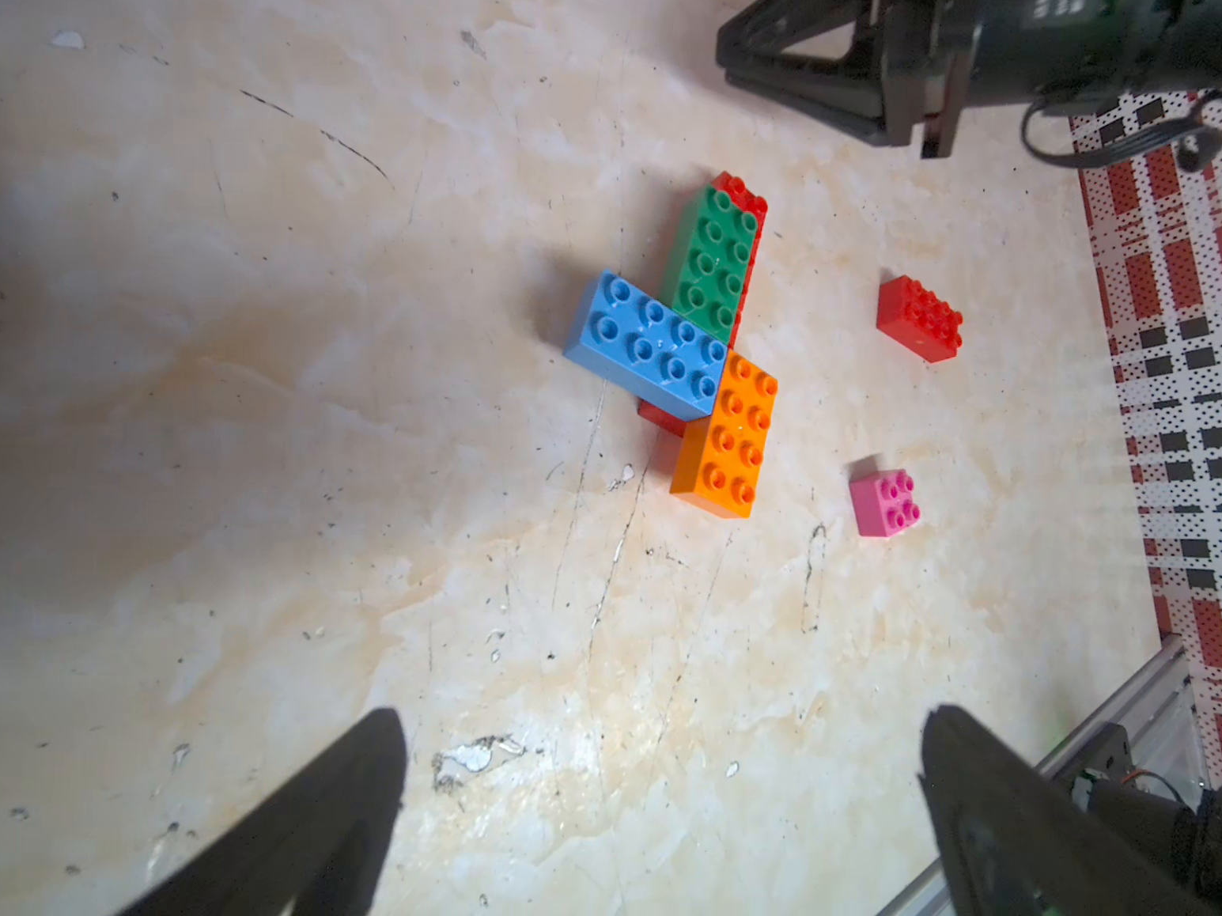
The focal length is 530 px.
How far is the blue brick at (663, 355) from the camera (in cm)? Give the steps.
Actual size ~ 6.4 cm
Opposite edges: (578, 309), (717, 385)
Size in the image = sqrt((717 - 578)**2 + (385 - 309)**2) = 158 px
Distance = focal length * actual size / size in the image = 530 * 6.4 / 158 = 21.5 cm
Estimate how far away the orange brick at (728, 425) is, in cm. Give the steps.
Actual size ~ 6.5 cm
Opposite edges: (707, 510), (746, 359)
Size in the image = sqrt((746 - 707)**2 + (510 - 359)**2) = 156 px
Distance = focal length * actual size / size in the image = 530 * 6.5 / 156 = 22.1 cm
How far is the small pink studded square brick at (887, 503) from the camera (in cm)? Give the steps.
Actual size ~ 3.6 cm
Opposite edges: (855, 511), (912, 498)
Size in the image = sqrt((912 - 855)**2 + (511 - 498)**2) = 58 px
Distance = focal length * actual size / size in the image = 530 * 3.6 / 58 = 32.9 cm
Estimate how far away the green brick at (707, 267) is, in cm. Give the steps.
Actual size ~ 6.2 cm
Opposite edges: (694, 322), (726, 193)
Size in the image = sqrt((726 - 694)**2 + (322 - 193)**2) = 133 px
Distance = focal length * actual size / size in the image = 530 * 6.2 / 133 = 24.7 cm
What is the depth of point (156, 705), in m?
0.152
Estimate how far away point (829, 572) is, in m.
0.306
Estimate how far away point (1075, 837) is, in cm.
6.6
